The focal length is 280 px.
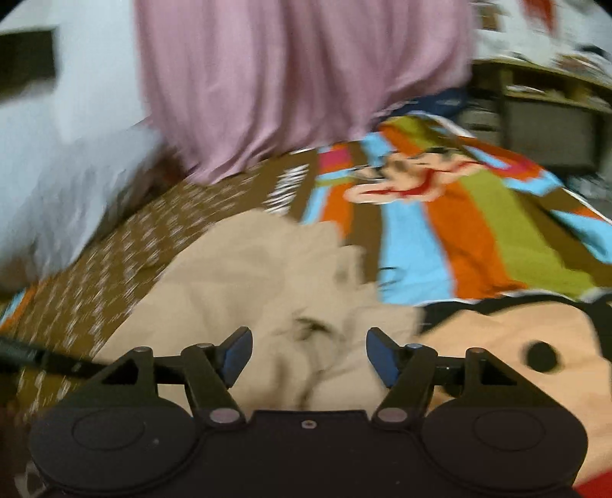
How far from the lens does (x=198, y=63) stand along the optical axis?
0.96 meters

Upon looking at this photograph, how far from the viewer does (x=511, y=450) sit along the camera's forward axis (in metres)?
0.04

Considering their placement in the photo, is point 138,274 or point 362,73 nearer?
point 138,274

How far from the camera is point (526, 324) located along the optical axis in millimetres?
184

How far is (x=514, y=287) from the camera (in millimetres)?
236

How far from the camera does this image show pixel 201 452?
1.74 inches

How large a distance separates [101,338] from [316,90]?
3.821ft

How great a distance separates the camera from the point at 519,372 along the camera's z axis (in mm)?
147

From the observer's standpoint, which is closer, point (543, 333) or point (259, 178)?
point (543, 333)

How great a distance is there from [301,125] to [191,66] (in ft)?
1.98

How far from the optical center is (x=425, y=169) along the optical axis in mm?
528

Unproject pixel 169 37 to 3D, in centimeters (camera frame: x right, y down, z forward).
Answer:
(-65.4, -106.1, 89.4)

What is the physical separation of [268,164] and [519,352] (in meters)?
0.94

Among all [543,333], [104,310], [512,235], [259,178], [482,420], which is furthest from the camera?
[259,178]

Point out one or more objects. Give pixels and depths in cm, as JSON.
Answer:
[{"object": "garment", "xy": [249, 276], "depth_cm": 32.6}, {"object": "pink curtain", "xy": [298, 77], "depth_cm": 103.9}]

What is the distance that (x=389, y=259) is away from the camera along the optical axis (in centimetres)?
36.8

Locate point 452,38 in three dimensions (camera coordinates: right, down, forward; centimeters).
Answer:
(66.8, -105.9, 89.3)

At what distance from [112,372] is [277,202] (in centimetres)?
61.8
